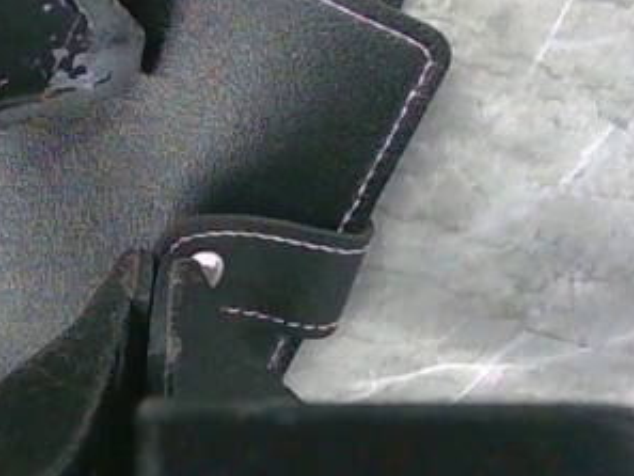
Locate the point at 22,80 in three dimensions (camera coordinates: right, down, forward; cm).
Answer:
(-4.2, -2.3, 12.7)

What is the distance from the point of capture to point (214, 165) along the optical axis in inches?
6.19

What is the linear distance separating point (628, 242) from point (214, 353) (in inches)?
4.04

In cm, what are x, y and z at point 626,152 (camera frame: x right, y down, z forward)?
(5.4, -1.5, 17.1)

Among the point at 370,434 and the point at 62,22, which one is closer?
the point at 370,434

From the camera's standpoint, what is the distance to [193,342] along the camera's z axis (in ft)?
0.339

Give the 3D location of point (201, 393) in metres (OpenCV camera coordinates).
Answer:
(-0.011, 0.015, 0.088)

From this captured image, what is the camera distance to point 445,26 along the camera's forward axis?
0.538 ft

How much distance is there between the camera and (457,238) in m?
0.179

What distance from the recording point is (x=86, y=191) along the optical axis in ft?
0.531

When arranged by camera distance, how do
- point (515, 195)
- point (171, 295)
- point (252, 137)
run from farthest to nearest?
1. point (515, 195)
2. point (252, 137)
3. point (171, 295)

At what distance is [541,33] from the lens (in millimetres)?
164

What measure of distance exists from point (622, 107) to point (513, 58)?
0.068 ft

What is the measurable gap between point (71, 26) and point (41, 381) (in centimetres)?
5.8

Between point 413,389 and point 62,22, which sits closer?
point 62,22

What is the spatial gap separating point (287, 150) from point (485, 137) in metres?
0.039

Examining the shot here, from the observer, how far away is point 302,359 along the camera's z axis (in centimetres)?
19.1

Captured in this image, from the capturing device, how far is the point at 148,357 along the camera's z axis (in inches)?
4.04

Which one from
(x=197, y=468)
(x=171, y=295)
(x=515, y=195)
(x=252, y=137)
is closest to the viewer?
(x=197, y=468)

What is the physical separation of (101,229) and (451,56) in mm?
69

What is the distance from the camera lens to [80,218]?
0.164m

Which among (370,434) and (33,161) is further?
(33,161)
